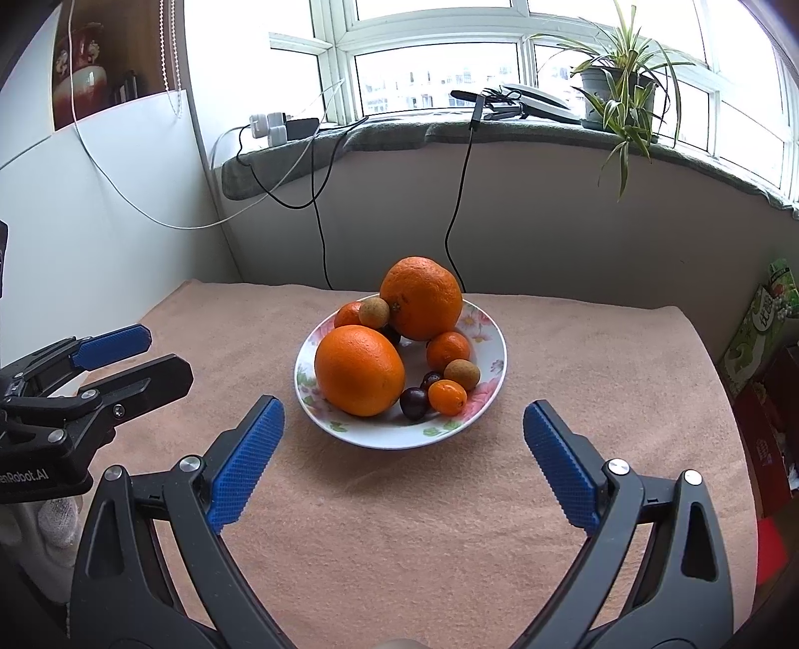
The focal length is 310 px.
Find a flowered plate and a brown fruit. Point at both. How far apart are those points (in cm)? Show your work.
Flowered plate: at (387, 431), depth ≈ 21.0 cm
Brown fruit: at (464, 373), depth ≈ 22.1 cm
Difference across the image ≈ 7.0 cm
Depth difference = 22.1 - 21.0 = 1.1 cm
Total distance = √(difference across the image² + depth difference²) = √(7.0² + 1.1²) = 7.1 cm
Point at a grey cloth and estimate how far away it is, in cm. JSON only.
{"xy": [381, 134], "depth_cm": 39.8}
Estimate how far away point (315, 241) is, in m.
0.53
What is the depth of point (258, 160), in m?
0.47
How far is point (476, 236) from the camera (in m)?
0.45
